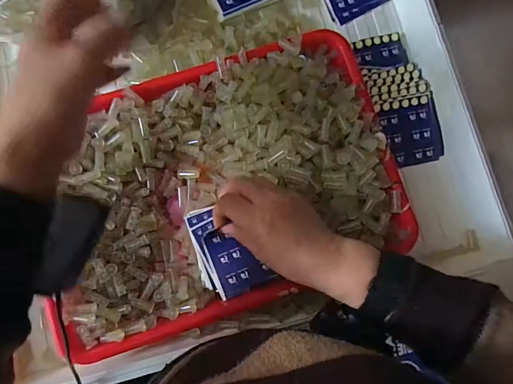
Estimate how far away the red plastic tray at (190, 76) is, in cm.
39.4
